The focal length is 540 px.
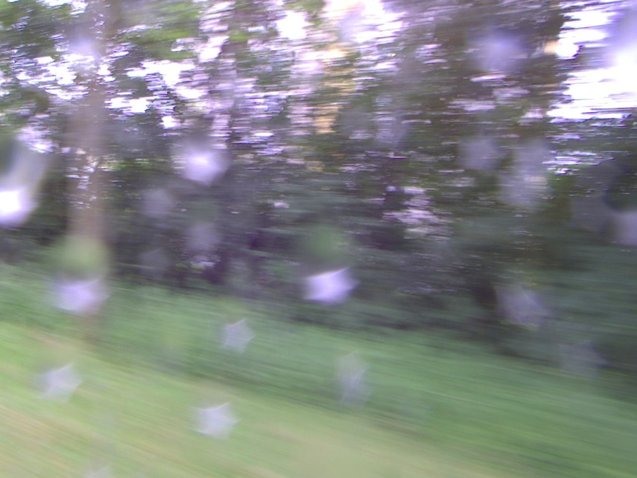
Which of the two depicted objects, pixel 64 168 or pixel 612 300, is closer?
pixel 612 300

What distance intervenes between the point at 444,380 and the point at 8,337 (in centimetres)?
537

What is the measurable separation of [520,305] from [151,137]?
29.2 ft

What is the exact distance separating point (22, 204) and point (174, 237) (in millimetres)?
4531

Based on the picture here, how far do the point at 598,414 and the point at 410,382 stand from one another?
5.34ft

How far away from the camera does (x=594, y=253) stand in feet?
25.8

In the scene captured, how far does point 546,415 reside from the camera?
5469mm

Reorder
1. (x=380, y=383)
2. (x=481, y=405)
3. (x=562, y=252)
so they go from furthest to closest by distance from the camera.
(x=562, y=252), (x=380, y=383), (x=481, y=405)

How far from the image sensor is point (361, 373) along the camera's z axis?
5.39 metres

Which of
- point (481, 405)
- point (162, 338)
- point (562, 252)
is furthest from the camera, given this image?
point (562, 252)

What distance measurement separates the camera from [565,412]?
5.10 m

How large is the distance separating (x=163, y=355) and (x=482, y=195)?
9228 millimetres

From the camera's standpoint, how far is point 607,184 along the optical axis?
929 cm

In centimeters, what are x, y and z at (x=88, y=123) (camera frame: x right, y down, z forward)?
(-310, -151, 703)

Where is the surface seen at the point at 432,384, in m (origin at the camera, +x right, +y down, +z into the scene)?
(1.29, 1.62, 6.34)

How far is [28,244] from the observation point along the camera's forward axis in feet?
41.2

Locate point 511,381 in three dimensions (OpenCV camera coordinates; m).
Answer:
(2.49, 1.80, 7.32)

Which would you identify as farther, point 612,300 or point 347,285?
point 347,285

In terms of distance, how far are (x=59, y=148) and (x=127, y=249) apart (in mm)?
2970

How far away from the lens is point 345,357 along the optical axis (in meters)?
6.71

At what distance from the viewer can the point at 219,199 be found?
12.3 m

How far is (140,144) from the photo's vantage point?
1141 cm

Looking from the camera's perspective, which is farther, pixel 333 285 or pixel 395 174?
pixel 395 174
